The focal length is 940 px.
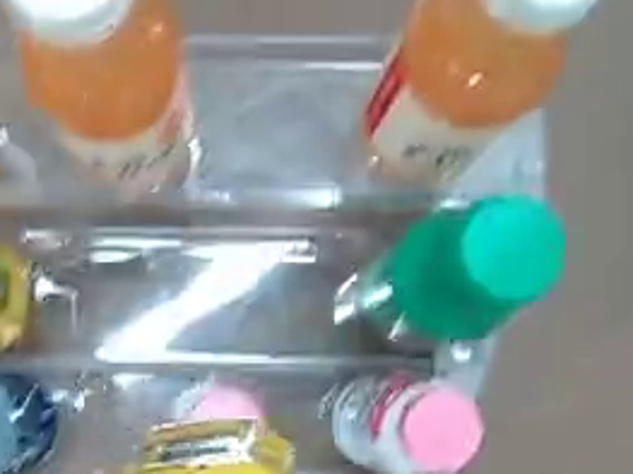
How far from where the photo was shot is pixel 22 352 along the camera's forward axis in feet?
1.872

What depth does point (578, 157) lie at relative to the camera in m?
0.702

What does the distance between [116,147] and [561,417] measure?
1.385 feet

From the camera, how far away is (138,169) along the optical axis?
1.378 feet

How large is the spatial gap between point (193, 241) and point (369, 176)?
0.155m

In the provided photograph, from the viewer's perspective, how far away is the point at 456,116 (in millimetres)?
379

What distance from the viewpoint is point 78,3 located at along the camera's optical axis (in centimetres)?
28.4

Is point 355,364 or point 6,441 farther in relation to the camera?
point 355,364

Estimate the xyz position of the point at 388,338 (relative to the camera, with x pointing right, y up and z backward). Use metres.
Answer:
(0.041, -0.059, -0.542)

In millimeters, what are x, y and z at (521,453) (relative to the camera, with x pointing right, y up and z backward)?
(144, -154, -665)

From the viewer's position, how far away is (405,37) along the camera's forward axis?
1.261 feet

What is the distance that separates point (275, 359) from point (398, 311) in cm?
13.5

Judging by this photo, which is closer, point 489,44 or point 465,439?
point 489,44

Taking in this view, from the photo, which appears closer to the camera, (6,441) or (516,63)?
(516,63)

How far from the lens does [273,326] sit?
59.0cm

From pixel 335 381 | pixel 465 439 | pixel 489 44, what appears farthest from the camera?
pixel 335 381

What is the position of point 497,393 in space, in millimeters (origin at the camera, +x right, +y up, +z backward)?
(127, -112, -670)

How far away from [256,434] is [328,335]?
29.7 centimetres

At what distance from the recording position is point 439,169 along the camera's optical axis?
452 millimetres

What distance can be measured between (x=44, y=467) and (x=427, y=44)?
41.6 centimetres

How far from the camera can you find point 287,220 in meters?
0.593

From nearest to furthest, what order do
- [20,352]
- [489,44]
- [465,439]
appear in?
[489,44] → [465,439] → [20,352]

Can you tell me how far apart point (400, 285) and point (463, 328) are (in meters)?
0.036
